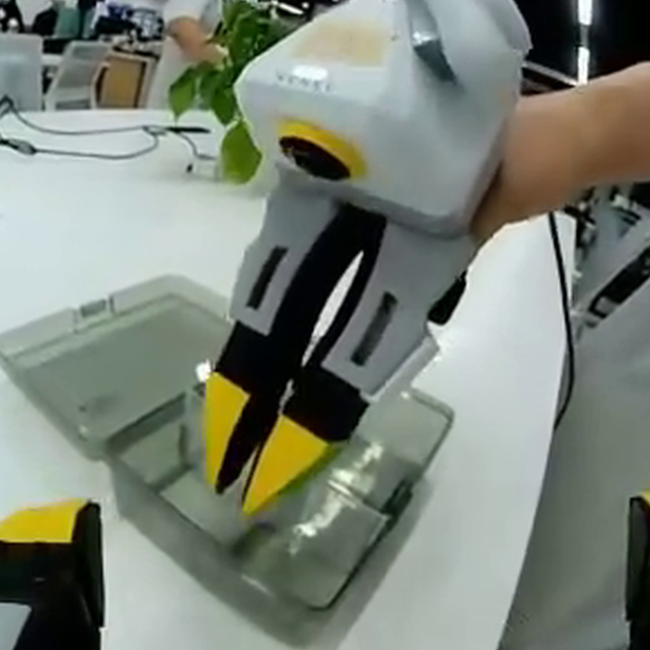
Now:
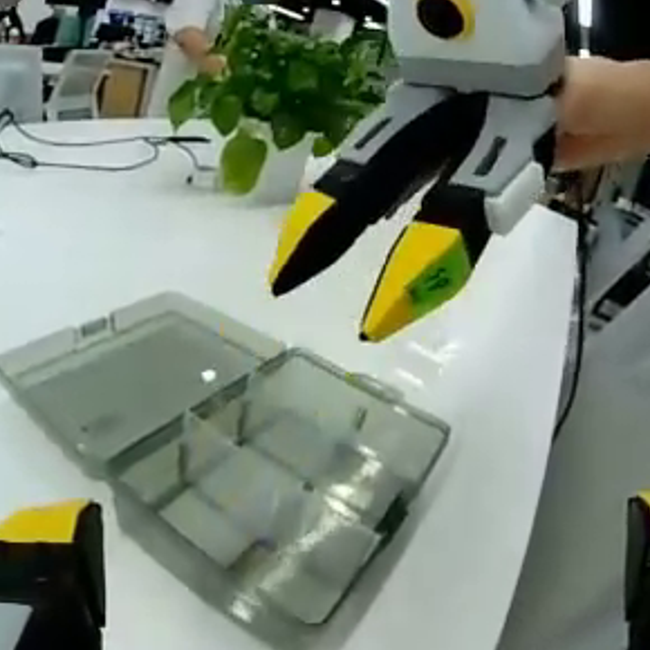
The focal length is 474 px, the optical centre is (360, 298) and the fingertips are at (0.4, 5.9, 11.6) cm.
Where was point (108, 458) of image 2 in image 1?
[107, 437]
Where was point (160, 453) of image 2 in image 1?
[160, 433]
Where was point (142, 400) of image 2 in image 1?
[141, 380]
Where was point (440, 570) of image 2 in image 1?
[444, 556]
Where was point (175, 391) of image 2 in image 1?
[176, 371]
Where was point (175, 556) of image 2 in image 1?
[176, 539]
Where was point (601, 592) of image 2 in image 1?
[606, 580]
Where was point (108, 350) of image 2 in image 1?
[108, 332]
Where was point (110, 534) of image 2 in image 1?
[109, 520]
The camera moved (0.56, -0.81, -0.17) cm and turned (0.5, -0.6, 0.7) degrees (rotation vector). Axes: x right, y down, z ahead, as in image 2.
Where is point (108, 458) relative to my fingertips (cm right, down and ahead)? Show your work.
Same point in image 1: (107, 437)
Lens distortion: too large to triangulate
Depth ≈ 19.0 cm
Right of the camera ≈ -11.8 cm
Down from the camera ≈ 7.5 cm
From the fingertips = (right, down, depth) - fingertips = (-11.8, 7.5, 19.0) - (0.4, 5.9, 11.6) = (-12.2, 1.6, 7.4) cm
Is that point where the fingertips would close? no
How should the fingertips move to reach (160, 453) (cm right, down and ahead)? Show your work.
Same point in image 1: (160, 433)
Lens distortion: too large to triangulate
Depth ≈ 21.4 cm
Right of the camera ≈ -10.0 cm
Down from the camera ≈ 7.8 cm
From the fingertips = (right, down, depth) - fingertips = (-10.0, 7.8, 21.4) - (0.4, 5.9, 11.6) = (-10.4, 1.9, 9.8) cm
Is that point where the fingertips would close? no
